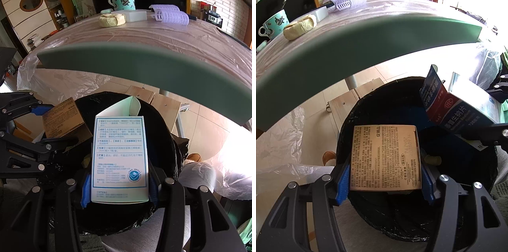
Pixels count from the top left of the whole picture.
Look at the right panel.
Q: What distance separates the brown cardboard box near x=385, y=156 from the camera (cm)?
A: 8.9 cm.
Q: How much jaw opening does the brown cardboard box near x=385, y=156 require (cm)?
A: 5.4 cm.
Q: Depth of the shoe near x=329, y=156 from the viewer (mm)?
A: 643 mm.
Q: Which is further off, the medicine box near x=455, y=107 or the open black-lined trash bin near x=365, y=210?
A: The open black-lined trash bin.
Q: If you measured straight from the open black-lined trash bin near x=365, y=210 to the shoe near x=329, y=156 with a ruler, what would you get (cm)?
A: 60.8 cm.
